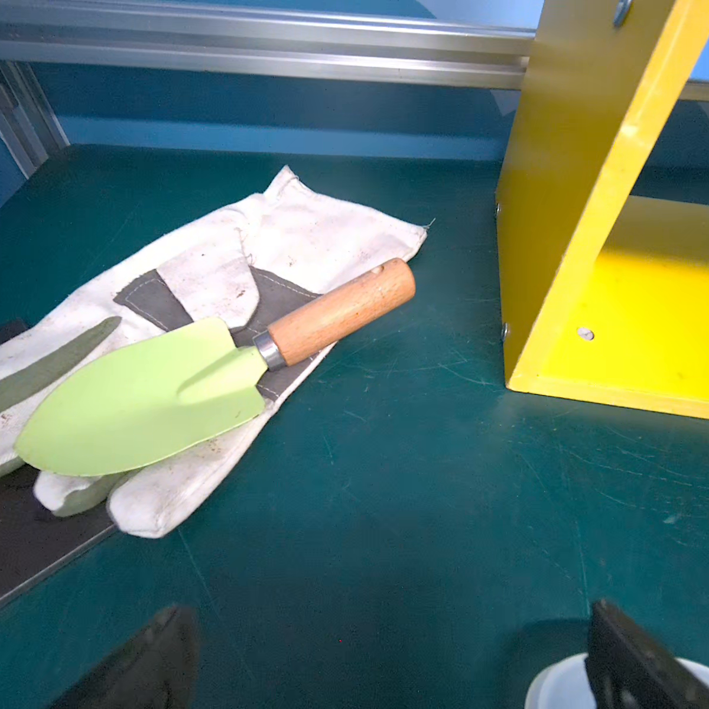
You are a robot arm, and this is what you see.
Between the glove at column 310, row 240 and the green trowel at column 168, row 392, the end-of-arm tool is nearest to the green trowel.
